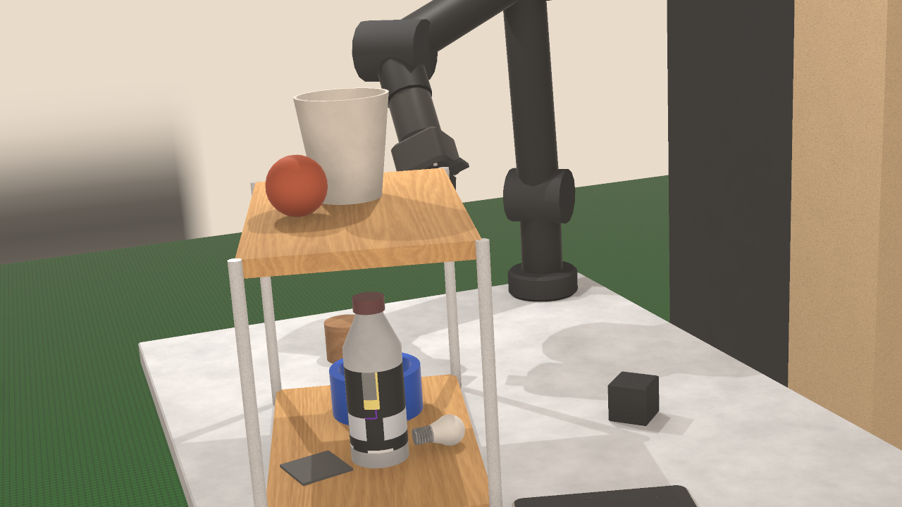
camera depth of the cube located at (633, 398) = 1.22 metres
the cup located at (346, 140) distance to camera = 1.12 metres
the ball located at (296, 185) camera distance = 1.07 metres
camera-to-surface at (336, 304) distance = 4.53 metres
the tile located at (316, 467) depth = 1.13 metres
